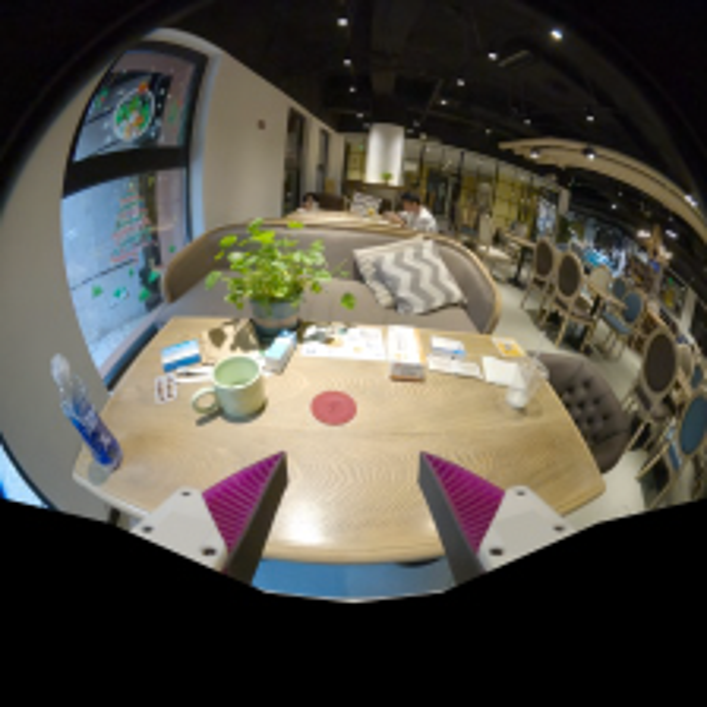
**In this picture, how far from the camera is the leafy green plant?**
59.0 centimetres

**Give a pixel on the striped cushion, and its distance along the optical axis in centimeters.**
(411,279), 139.0 centimetres

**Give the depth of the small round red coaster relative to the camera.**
53.4 centimetres

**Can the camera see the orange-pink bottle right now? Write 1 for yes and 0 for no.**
0

